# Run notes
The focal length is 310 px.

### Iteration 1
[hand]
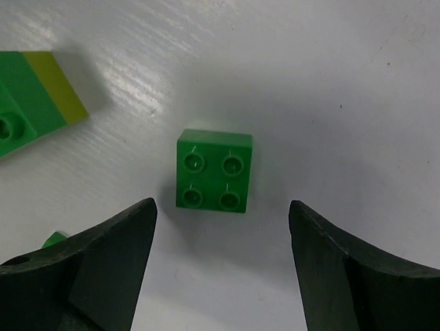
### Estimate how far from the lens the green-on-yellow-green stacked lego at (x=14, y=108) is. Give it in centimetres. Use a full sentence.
Relative to the camera, the green-on-yellow-green stacked lego at (x=14, y=108) sits at a depth of 10.7 cm.


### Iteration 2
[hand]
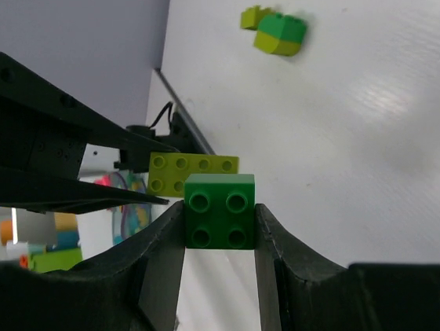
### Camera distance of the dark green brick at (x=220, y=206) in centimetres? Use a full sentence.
The distance from the camera to the dark green brick at (x=220, y=206) is 14.0 cm.

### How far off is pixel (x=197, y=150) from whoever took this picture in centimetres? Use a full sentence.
In camera coordinates, pixel (x=197, y=150) has a depth of 59.7 cm.

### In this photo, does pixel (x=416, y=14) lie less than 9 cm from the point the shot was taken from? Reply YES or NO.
NO.


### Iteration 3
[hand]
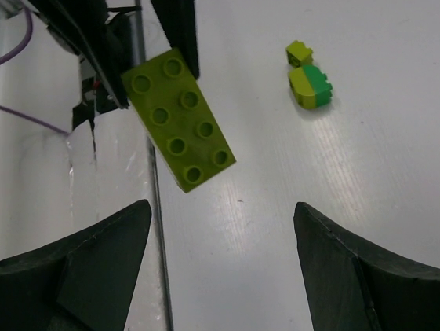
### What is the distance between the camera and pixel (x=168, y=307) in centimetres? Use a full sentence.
Pixel (x=168, y=307) lies at roughly 37.2 cm from the camera.

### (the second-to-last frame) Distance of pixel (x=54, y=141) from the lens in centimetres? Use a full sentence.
From the lens, pixel (x=54, y=141) is about 18.6 cm away.

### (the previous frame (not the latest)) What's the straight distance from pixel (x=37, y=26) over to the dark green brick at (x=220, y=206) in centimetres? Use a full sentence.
The real-world distance between pixel (x=37, y=26) and the dark green brick at (x=220, y=206) is approximately 72.0 cm.

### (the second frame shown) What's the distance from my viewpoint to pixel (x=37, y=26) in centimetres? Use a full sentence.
From where the picture was taken, pixel (x=37, y=26) is about 66.2 cm away.

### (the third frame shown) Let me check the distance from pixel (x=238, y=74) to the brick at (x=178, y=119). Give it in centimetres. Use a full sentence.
The distance separating pixel (x=238, y=74) and the brick at (x=178, y=119) is roughly 33.8 cm.

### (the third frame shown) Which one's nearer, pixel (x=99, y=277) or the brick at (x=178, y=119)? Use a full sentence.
Of pixel (x=99, y=277) and the brick at (x=178, y=119), the shallower in depth is pixel (x=99, y=277).

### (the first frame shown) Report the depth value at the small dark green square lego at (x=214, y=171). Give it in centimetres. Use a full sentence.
The small dark green square lego at (x=214, y=171) sits 13.0 cm from the camera.

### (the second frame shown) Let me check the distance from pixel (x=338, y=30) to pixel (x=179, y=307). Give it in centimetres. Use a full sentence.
The estimated distance from pixel (x=179, y=307) to pixel (x=338, y=30) is 78.2 cm.

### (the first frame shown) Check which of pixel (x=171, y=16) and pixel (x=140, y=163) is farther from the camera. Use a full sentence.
Of pixel (x=171, y=16) and pixel (x=140, y=163), the more distant from the viewpoint is pixel (x=140, y=163).

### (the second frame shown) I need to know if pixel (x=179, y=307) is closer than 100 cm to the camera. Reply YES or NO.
YES.

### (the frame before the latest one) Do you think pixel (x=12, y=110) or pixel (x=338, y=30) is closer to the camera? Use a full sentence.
Of pixel (x=338, y=30) and pixel (x=12, y=110), the one nearer the lens is pixel (x=12, y=110).

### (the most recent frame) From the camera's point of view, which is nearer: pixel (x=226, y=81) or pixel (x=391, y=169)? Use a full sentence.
Depth-wise, of pixel (x=226, y=81) and pixel (x=391, y=169), the nearer is pixel (x=391, y=169).

